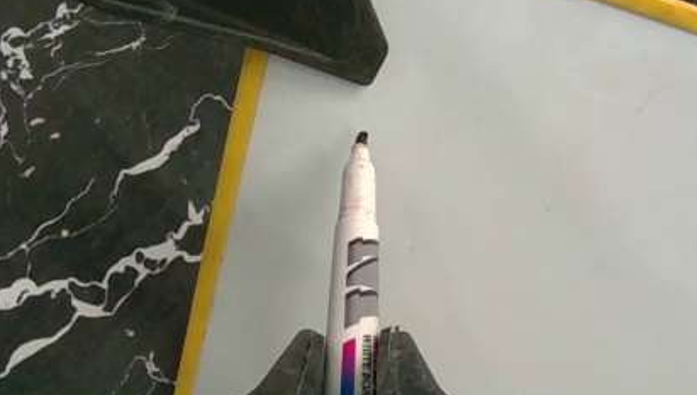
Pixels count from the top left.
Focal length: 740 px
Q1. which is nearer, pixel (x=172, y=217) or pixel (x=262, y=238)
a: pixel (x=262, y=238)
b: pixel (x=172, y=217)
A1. a: pixel (x=262, y=238)

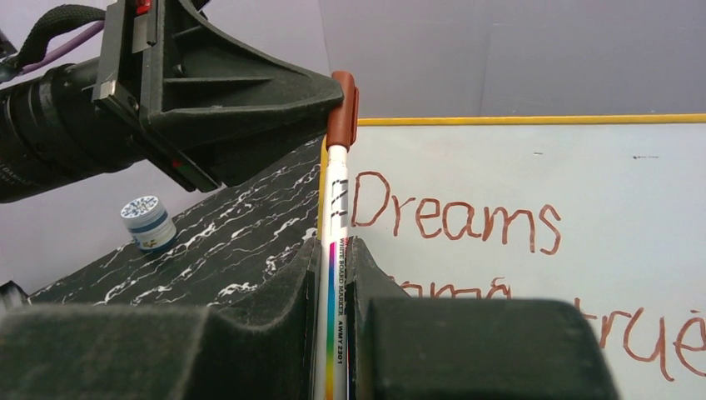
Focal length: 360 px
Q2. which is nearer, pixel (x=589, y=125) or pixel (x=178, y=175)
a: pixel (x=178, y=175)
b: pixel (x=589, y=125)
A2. a: pixel (x=178, y=175)

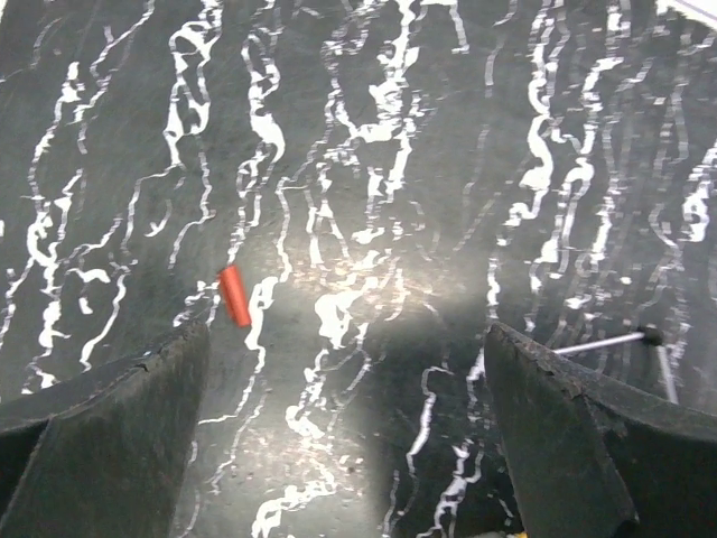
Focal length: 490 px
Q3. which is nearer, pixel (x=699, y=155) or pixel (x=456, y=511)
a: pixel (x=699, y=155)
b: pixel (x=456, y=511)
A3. b: pixel (x=456, y=511)

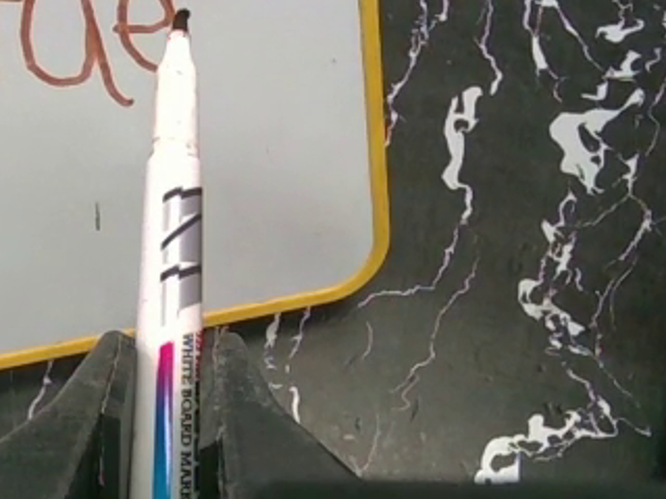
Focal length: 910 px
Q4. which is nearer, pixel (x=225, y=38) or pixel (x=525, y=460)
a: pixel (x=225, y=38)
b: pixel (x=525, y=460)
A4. a: pixel (x=225, y=38)

